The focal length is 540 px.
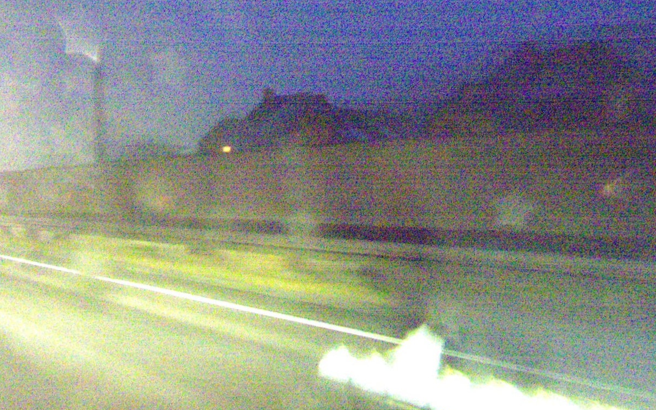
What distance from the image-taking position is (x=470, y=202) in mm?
7150

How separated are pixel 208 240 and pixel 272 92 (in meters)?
51.9

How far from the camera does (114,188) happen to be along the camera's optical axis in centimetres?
1356

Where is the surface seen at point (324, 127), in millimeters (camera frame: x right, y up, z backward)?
(-347, 8090, -57932)

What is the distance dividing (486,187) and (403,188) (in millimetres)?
1278

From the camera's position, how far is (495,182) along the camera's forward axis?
690 cm

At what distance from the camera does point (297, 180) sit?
30.4ft

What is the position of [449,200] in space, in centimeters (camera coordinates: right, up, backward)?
(164, 6, -735)

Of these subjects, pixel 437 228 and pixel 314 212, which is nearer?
pixel 437 228

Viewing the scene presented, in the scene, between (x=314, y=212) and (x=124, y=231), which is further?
(x=124, y=231)

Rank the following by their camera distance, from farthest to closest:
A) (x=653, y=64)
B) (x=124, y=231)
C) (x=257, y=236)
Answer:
(x=124, y=231)
(x=257, y=236)
(x=653, y=64)

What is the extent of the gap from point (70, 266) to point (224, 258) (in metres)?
3.31

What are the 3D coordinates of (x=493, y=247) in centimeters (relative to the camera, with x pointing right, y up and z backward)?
(211, -53, -695)

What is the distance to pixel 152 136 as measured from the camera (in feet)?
221

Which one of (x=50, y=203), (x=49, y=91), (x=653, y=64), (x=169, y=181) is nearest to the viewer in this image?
(x=49, y=91)

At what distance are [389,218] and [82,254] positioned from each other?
792cm

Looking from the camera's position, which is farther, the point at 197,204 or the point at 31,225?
the point at 31,225

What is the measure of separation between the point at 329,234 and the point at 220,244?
71.7 inches

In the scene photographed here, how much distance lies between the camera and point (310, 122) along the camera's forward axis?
56.3 m

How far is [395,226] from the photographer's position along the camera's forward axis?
799 centimetres

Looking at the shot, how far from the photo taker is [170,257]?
11106 millimetres

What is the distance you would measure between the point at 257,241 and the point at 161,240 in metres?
2.65

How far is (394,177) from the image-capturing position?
7.91m
